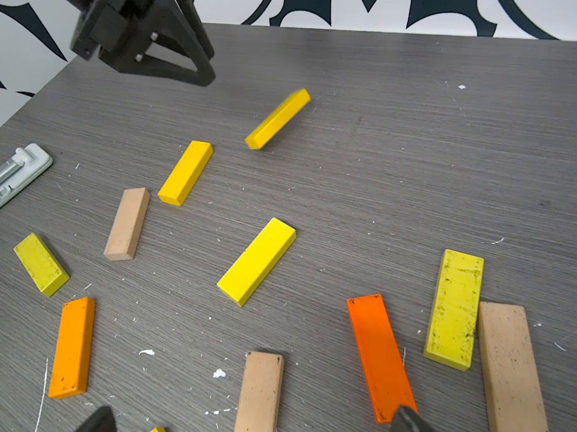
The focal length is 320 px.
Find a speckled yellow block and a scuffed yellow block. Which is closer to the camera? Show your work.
Speckled yellow block: pixel (299, 97), depth: about 41.1 cm
Scuffed yellow block: pixel (46, 273), depth: about 37.4 cm
Comparison: 37.4 < 41.1
Closer: scuffed yellow block
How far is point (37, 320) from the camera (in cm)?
35.9
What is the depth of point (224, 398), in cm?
27.1
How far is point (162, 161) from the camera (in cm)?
45.1
